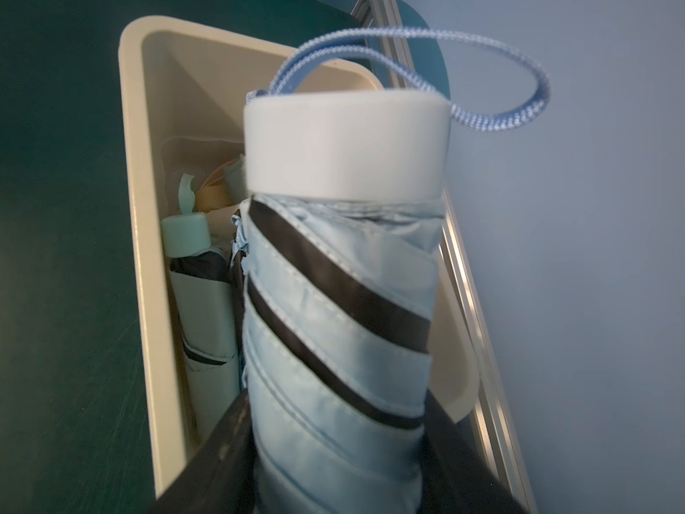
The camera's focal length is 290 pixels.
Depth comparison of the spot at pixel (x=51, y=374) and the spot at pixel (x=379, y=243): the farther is the spot at pixel (x=51, y=374).
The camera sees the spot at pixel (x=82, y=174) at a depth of 256 millimeters.
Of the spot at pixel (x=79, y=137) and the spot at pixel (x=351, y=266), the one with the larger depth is the spot at pixel (x=79, y=137).
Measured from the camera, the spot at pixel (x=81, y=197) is 250 millimeters away.
